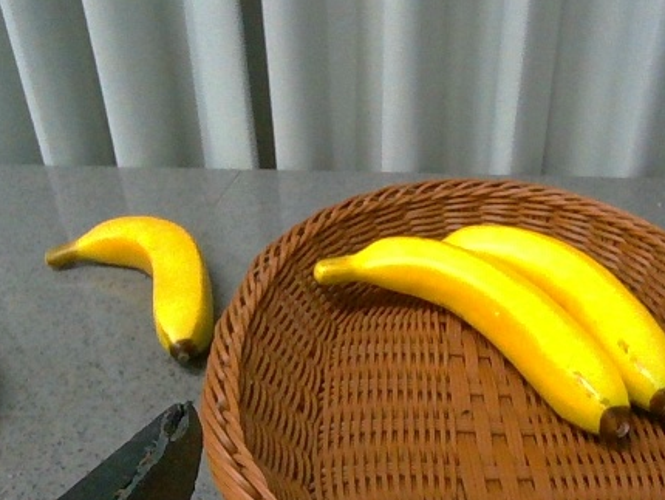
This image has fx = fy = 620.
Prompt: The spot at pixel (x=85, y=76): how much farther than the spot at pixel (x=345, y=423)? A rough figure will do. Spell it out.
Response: thirty-seven centimetres

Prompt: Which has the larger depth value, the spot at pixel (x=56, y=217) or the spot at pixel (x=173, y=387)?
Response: the spot at pixel (x=56, y=217)

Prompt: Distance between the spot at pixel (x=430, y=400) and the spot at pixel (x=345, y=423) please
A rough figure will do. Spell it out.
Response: five centimetres

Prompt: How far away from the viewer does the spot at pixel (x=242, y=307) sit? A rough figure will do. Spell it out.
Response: thirty centimetres

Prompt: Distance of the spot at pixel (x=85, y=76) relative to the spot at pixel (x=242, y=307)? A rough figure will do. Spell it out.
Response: forty-eight centimetres

